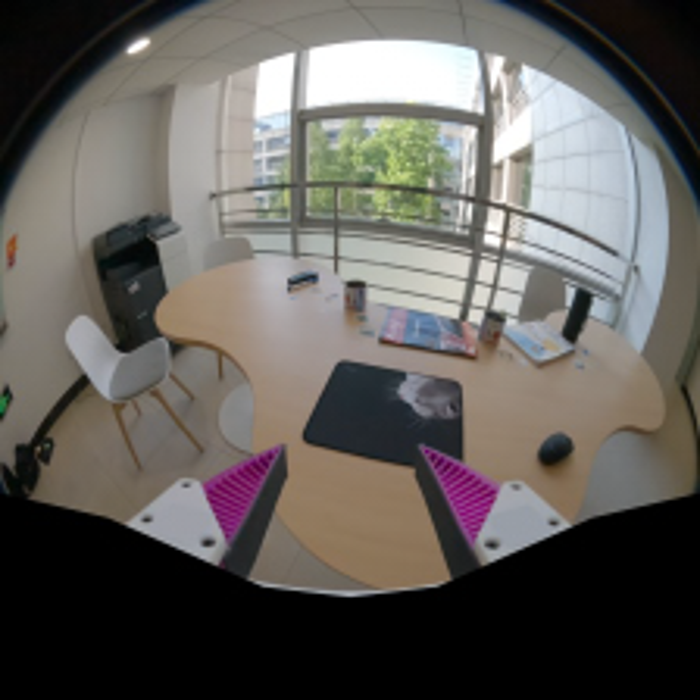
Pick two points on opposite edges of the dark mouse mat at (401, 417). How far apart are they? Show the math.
True span ≈ 29.7 cm
Opposite edges: (315, 402), (460, 428)
Span in the image = √((460 − 315)² + (428 − 402)²) = 147 px
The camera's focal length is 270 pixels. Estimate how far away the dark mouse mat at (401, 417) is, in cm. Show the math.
Depth = focal length × true span ÷ span in the image = 270 × 29.7 ÷ 147 = 54.6 cm
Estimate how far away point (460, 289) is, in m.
2.033
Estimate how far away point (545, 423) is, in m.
0.488
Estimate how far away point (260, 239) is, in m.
2.404
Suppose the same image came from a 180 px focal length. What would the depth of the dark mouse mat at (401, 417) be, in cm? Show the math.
Depth = focal length × true span ÷ span in the image = 180 × 29.7 ÷ 147 = 36.4 cm
